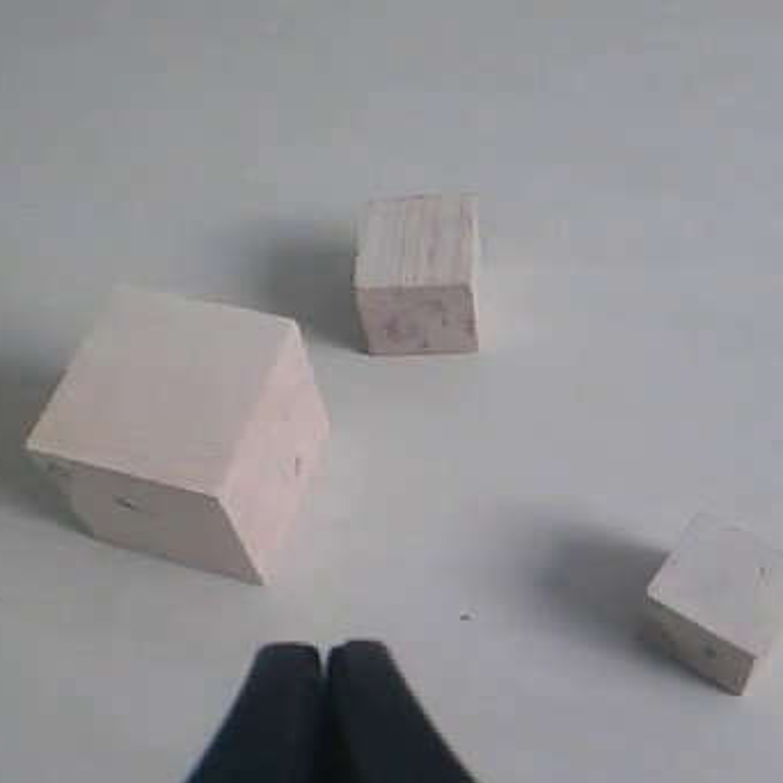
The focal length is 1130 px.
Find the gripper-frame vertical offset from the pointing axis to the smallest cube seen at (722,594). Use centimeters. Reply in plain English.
In the gripper's own frame, the vertical correction needed to align with the smallest cube seen at (722,594) is 11.5 cm down.
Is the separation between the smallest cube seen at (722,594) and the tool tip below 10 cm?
Nope.
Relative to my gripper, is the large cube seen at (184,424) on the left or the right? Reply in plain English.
To reach the large cube seen at (184,424), the hand has to go left.
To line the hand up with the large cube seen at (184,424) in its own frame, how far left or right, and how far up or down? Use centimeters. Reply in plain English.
The in-plane displacement from the gripper axis to the large cube seen at (184,424) amounts to 4.4 cm left and 7.3 cm down.
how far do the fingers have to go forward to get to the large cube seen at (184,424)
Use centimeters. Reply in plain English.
The axial distance from the jaws to the large cube seen at (184,424) is 28.2 cm.
